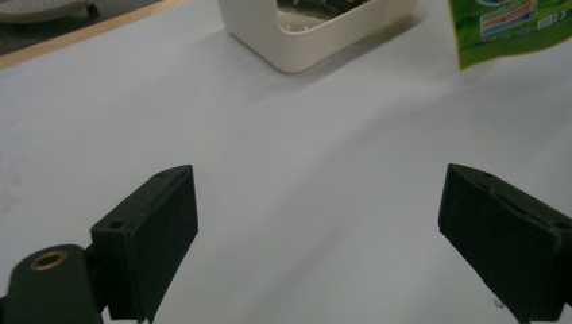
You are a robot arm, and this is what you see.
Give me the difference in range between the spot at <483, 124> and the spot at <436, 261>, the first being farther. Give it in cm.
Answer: 7
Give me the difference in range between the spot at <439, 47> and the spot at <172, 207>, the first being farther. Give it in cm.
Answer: 24
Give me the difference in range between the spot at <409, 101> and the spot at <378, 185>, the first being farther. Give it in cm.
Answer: 5
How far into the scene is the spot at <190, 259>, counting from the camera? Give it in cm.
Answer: 19
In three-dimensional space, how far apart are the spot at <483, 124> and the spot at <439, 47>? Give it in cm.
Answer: 12
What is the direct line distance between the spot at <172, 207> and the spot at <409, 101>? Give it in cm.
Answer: 25
